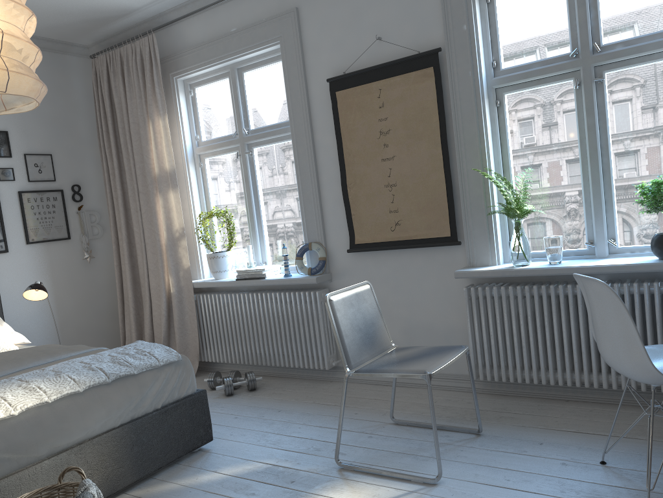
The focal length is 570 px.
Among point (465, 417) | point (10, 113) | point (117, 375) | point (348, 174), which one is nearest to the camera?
point (10, 113)

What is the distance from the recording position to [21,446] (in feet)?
7.26

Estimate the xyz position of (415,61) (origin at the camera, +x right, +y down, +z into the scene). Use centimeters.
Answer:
(49, -116, 336)

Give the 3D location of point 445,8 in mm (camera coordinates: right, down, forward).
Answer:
(645, -1414, 3243)

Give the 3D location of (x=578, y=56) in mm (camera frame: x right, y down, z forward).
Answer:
(1297, -1063, 3014)

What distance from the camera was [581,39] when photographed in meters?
2.97

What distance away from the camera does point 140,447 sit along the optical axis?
8.84 feet

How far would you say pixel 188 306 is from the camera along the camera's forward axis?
4508 millimetres

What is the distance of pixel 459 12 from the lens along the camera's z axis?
10.5ft

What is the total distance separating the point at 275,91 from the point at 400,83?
1.11 meters

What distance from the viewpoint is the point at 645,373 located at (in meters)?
2.02

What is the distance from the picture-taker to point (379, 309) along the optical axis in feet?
9.75

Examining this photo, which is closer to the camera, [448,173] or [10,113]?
[10,113]

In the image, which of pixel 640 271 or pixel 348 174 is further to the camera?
pixel 348 174

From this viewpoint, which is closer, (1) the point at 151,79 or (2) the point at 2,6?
(2) the point at 2,6

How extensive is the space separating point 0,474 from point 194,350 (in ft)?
7.79

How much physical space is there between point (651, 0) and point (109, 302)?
450 cm

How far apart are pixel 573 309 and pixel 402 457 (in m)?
1.17

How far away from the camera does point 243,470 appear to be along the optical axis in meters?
2.74

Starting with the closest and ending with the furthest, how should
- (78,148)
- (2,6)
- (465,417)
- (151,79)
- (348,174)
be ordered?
(2,6) < (465,417) < (348,174) < (151,79) < (78,148)

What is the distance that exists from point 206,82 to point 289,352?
2.19 m

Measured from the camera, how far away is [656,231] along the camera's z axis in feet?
9.66

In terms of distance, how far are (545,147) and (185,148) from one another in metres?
2.74
